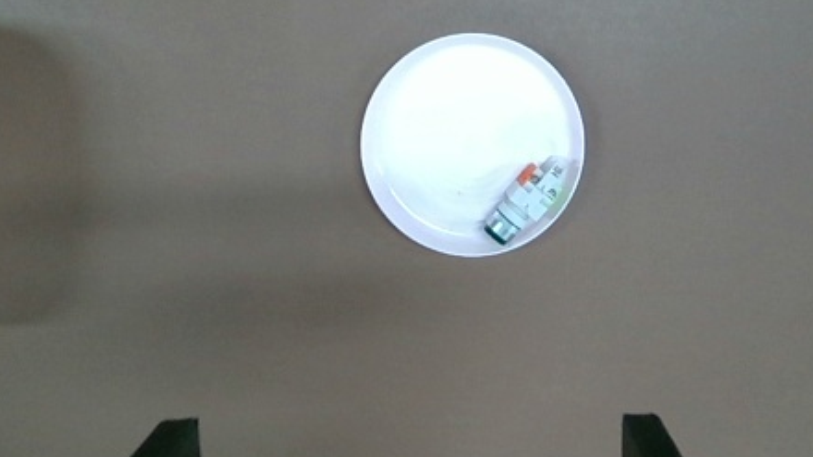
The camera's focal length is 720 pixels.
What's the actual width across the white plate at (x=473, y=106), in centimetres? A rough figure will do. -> 18 cm
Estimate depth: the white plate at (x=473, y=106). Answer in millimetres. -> 601 mm
